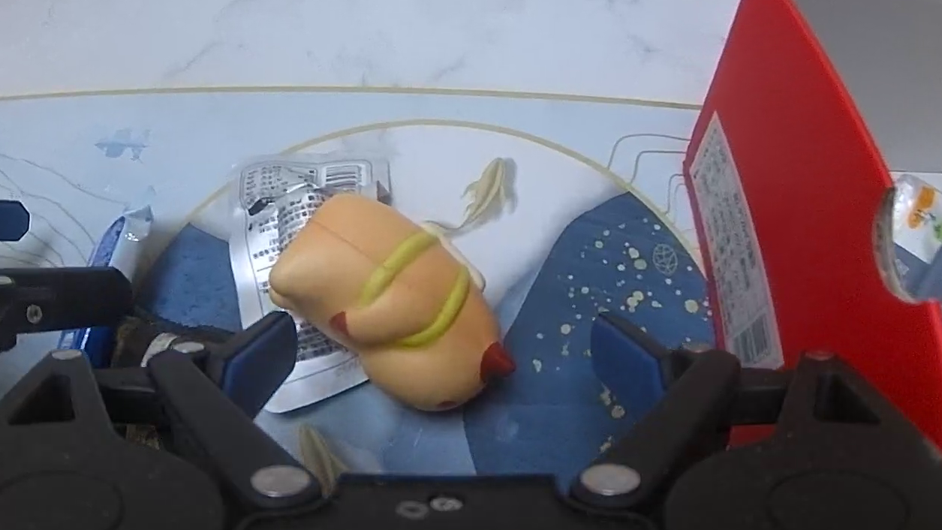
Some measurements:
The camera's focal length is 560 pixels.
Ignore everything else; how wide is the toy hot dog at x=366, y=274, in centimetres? 4.1 cm
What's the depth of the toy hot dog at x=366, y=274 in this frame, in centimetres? 14.9 cm
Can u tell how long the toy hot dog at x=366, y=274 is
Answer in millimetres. 70 mm
